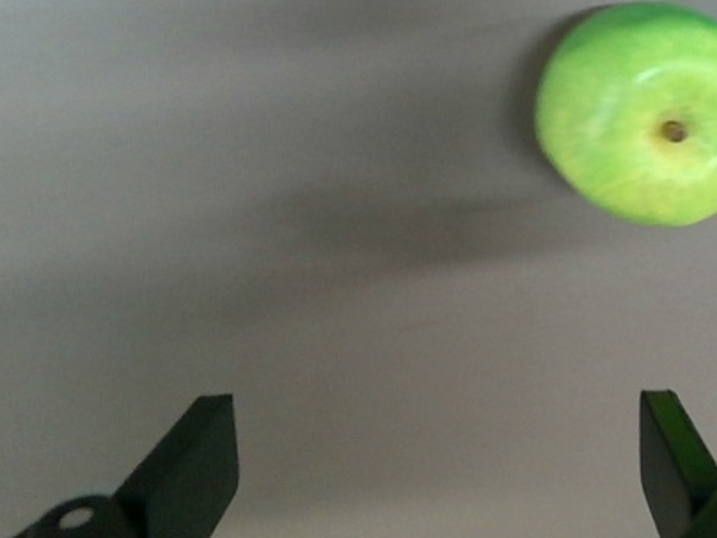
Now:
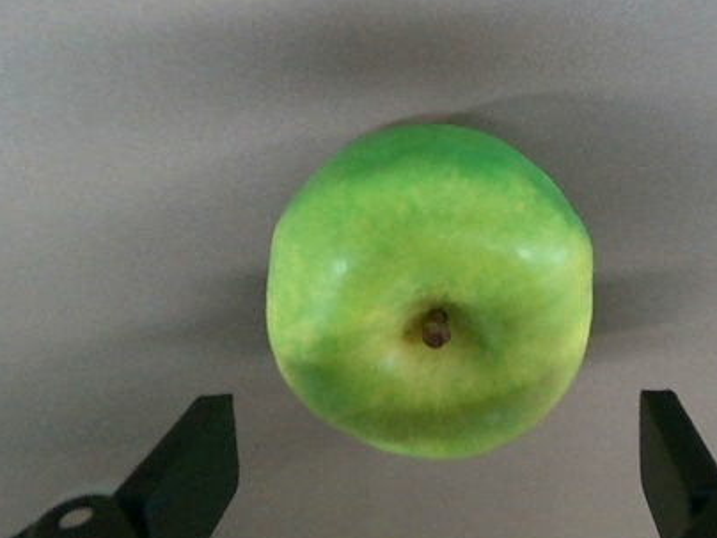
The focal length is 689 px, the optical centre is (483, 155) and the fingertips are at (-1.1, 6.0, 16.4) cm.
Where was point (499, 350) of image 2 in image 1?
out of view
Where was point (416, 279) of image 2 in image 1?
[674, 93]
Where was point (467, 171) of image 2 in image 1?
[705, 25]
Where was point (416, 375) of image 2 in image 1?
[663, 160]
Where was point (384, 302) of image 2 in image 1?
[651, 108]
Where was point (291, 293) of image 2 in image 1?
[583, 102]
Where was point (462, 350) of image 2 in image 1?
[693, 145]
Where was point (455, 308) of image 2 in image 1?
[689, 118]
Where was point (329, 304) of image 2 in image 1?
[616, 107]
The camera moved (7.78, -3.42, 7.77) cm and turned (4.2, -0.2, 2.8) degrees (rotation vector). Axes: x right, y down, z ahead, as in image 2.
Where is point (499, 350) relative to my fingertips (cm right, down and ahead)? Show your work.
Same point in image 1: out of view, so can't triangulate
Depth ≈ 15.6 cm
Right of the camera = (x − centre x) × depth / focal length = (499 − 483) × 15.6 / 689 = 0.4 cm
Down from the camera = (y − centre y) × depth / focal length = (350 − 155) × 15.6 / 689 = 4.4 cm
From the fingertips = (right, down, depth) − fingertips = (0.4, 4.4, 15.6) − (-1.1, 6.0, 16.4) = (1.5, -1.6, -0.8) cm
Between the fingers? maybe
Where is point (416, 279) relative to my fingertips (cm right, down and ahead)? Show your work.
Same point in image 1: (674, 93)
Lens distortion: small
Without the rotation = (674, 93) rotated by (-4.2, 0.2, -2.8) degrees = (674, 134)
Shift in x = 674 − 416 = 258 px
Pixels from centre = 674 − 483 = 191 px
Depth = (focal length × move right − pixels from centre × move ahead) / shift = (689 × 7.78 − 191 × 7.77) / 258 = (5360.42 − 1484.07) / 258 = 3876.35 / 258 = 15.0 cm
Right of the camera = (x − centre x) × depth / focal length = (416 − 483) × 15.0 / 689 = -1.5 cm
Down from the camera = (y − centre y) × depth / focal length = (279 − 155) × 15.0 / 689 = 2.7 cm
From the fingertips = (right, down, depth) − fingertips = (-1.5, 2.7, 15.0) − (-1.1, 6.0, 16.4) = (-0.4, -3.3, -1.4) cm
Between the fingers? no
